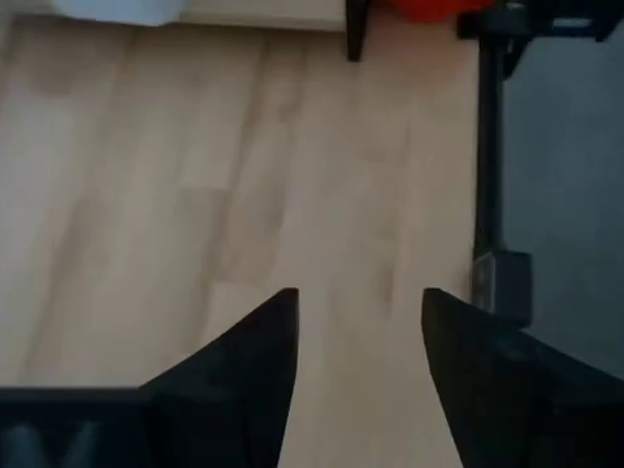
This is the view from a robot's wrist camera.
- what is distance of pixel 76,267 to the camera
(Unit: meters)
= 0.354
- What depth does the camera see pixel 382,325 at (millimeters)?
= 309
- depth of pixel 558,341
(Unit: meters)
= 1.027
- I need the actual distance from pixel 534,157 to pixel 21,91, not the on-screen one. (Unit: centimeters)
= 120.1
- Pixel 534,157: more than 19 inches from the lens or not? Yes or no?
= yes
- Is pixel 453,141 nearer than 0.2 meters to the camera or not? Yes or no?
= no
